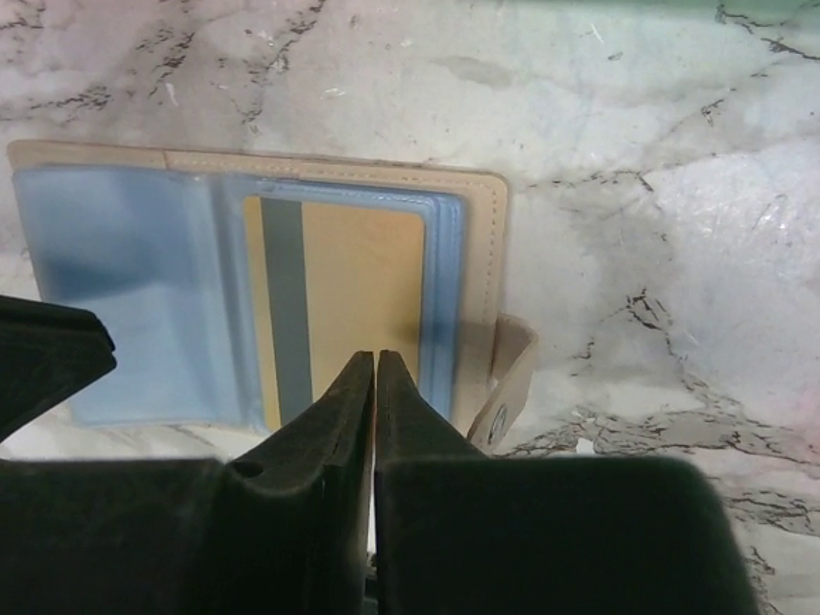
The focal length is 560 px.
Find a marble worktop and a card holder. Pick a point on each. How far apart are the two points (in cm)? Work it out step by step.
Marble worktop: at (737, 233), depth ≈ 13.7 cm
Card holder: at (126, 289), depth ≈ 18.5 cm
Difference in the image plane ≈ 17.6 cm
Depth difference = 18.5 − 13.7 = 4.8 cm
Total distance = √(difference in the image plane² + depth difference²) = √(17.6² + 4.8²) = 18.2 cm
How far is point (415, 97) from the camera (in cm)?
14.4
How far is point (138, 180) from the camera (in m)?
0.170
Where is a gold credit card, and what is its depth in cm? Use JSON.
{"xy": [360, 289], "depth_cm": 16.6}
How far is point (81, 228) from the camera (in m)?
0.174
